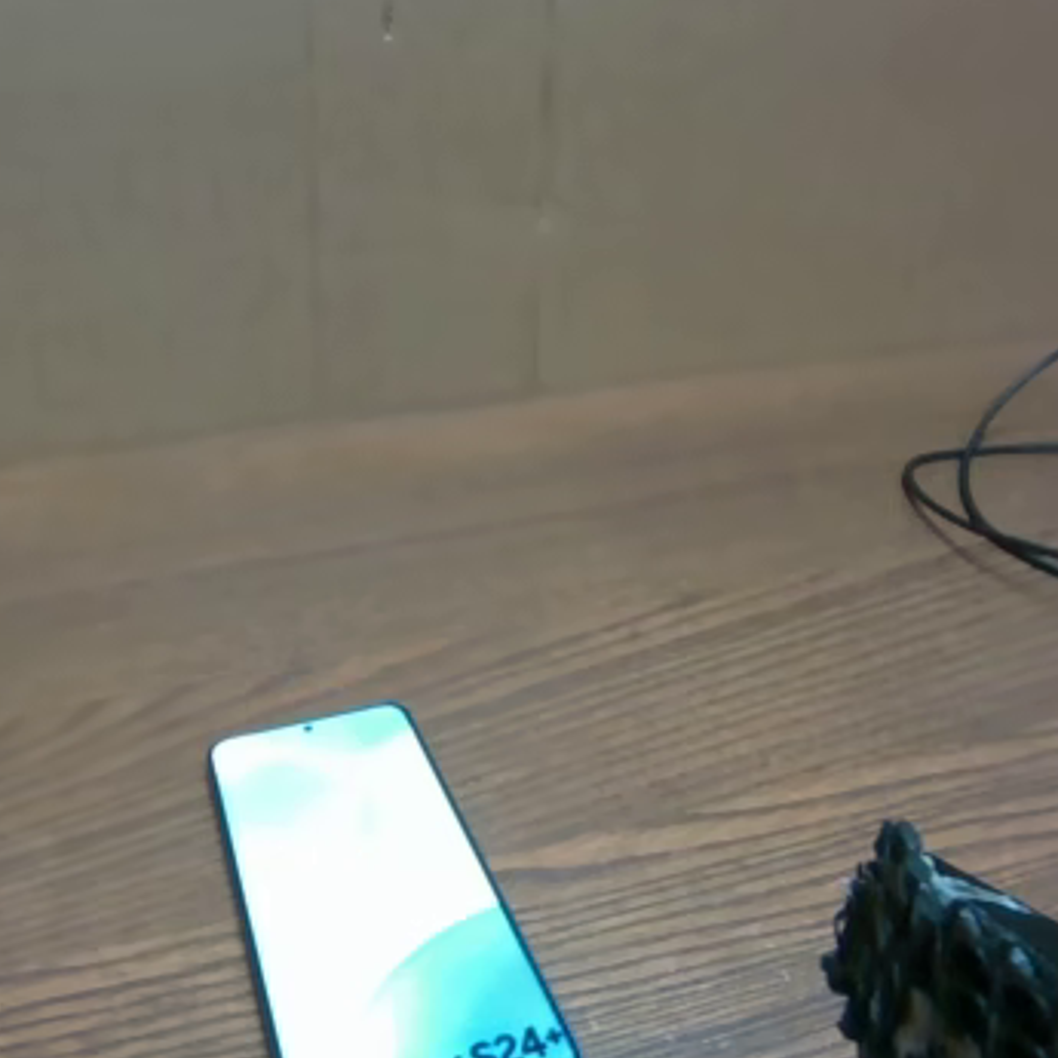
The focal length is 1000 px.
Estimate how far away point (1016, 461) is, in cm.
56.6
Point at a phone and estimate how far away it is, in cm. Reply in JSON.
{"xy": [409, 1004], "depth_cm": 26.6}
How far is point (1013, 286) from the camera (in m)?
0.75
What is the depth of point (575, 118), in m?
0.59
